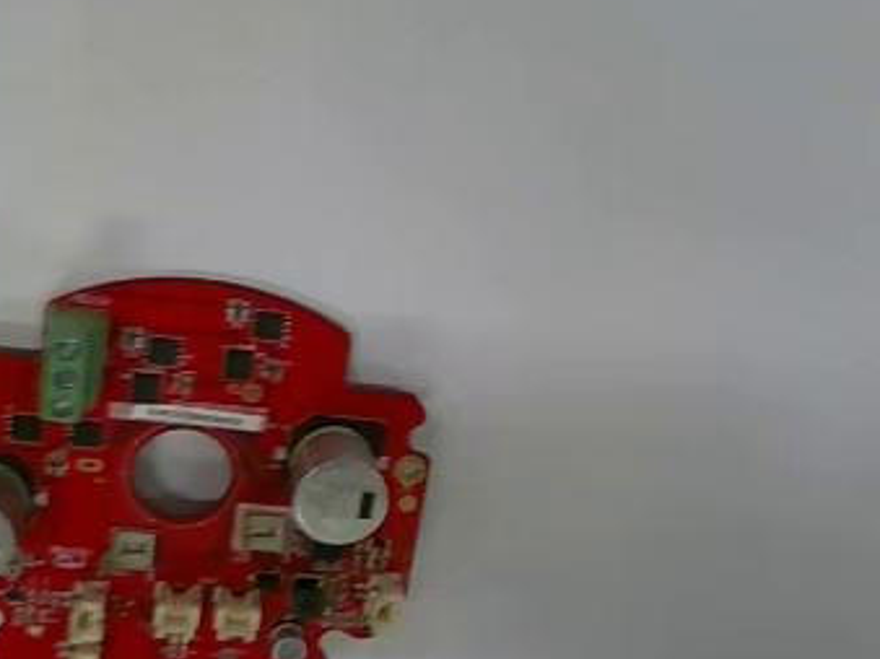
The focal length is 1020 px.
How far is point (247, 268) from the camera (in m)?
0.178
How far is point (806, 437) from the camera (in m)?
0.203
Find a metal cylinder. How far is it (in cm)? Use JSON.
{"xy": [336, 491], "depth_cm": 17.2}
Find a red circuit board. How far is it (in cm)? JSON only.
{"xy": [253, 377], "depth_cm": 18.3}
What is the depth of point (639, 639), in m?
0.221
